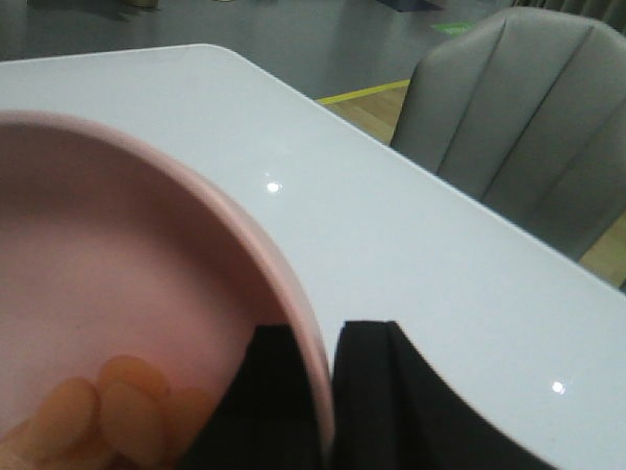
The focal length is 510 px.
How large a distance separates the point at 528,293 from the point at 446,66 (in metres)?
0.587

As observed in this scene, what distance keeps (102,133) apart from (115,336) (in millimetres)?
62

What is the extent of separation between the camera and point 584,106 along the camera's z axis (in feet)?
3.029

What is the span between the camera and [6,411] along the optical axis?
0.477ft

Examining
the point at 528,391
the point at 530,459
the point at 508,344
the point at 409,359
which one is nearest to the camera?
the point at 530,459

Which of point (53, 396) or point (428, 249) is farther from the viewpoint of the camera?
point (428, 249)

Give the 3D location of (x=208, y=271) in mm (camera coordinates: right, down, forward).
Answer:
(-27, 10, 134)

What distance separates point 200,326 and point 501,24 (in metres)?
1.002

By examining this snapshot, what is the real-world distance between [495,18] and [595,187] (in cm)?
37.0

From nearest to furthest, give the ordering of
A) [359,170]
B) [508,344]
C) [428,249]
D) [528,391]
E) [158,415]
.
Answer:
[158,415] → [528,391] → [508,344] → [428,249] → [359,170]

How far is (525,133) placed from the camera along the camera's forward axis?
1005 mm

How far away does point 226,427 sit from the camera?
0.257 feet

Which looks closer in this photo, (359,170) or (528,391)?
(528,391)

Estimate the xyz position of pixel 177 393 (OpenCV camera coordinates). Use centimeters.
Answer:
(-3.7, 4.4, 14.4)

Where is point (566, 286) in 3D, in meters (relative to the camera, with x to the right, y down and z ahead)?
(0.269, 0.054, 0.549)

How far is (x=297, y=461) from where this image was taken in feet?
0.236

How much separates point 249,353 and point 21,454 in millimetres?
85

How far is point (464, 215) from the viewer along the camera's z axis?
0.610m

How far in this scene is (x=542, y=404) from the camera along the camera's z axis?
16.26 inches

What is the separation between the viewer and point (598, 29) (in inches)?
36.79

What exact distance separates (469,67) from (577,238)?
373mm

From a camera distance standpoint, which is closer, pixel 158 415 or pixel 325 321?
pixel 158 415

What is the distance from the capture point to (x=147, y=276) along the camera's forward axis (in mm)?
142
